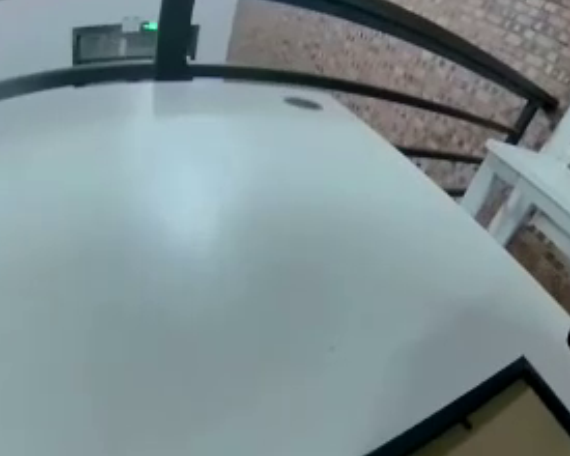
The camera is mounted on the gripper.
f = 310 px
- What's the range from the camera to the spot at pixel (x=264, y=137) (inches)? Tell me briefly.
- From the lens, the spot at pixel (x=264, y=137) is about 16.7 inches away.
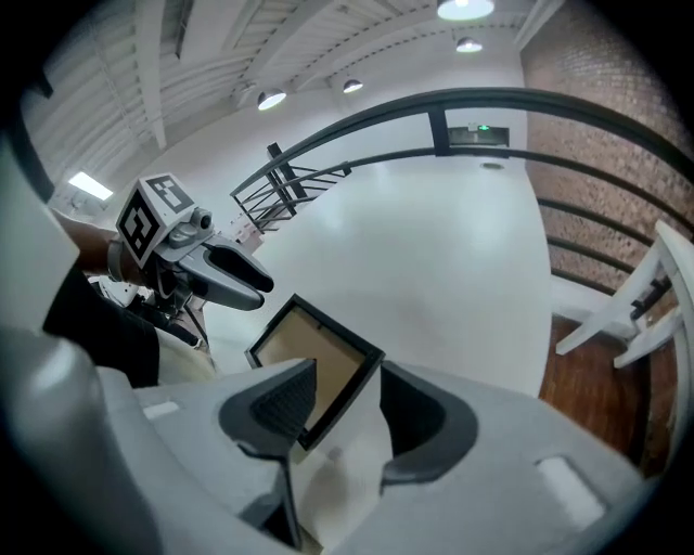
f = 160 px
- What's the range from the camera to the spot at pixel (x=257, y=236) (inches)? Tell me briefly.
- From the lens, the spot at pixel (x=257, y=236) is about 124.8 inches away.
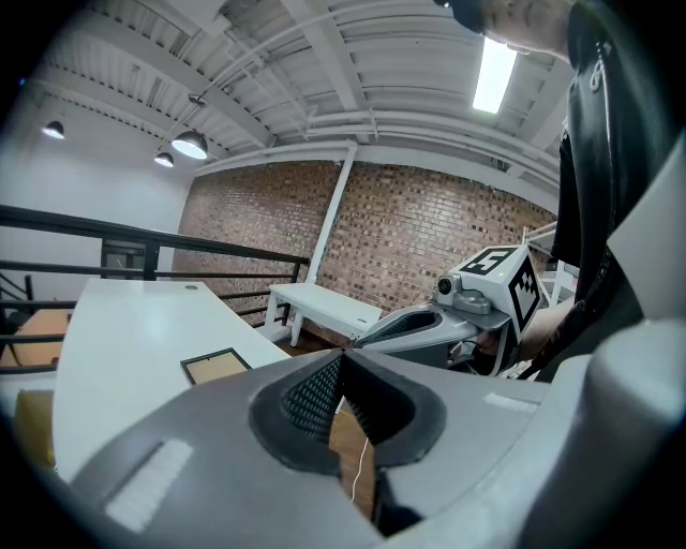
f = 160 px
- What's the range from the camera to the spot at pixel (x=272, y=276) (inches)? Tell me briefly.
- From the lens, the spot at pixel (x=272, y=276) is about 61.4 inches away.
